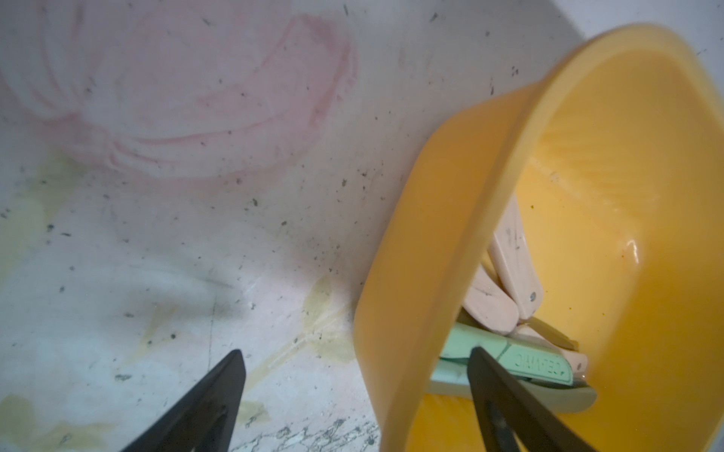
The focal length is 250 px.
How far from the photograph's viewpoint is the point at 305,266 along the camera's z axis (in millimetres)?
114

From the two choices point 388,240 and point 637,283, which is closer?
point 388,240

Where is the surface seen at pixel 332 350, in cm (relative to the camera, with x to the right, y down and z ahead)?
(-1.3, 6.1, 12.8)

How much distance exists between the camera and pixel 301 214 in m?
0.109

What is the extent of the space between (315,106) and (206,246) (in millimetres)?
68

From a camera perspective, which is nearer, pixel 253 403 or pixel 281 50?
pixel 281 50

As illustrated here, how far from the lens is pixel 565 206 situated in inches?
6.24

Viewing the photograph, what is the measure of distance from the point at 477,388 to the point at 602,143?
132 millimetres

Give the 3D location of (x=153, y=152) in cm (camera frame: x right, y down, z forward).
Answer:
(-7.2, -2.2, 8.9)

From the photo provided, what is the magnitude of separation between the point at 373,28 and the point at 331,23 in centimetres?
1.8

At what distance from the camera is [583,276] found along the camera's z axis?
0.179m

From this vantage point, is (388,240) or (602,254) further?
(602,254)

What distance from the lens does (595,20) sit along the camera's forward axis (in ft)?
0.463

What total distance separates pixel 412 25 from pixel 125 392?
0.184 meters

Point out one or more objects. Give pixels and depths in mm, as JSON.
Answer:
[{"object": "green knife", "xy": [537, 362], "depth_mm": 153}]

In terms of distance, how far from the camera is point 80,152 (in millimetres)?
82

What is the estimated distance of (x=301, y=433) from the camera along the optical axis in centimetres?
13.1

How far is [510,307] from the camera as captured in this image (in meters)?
0.142
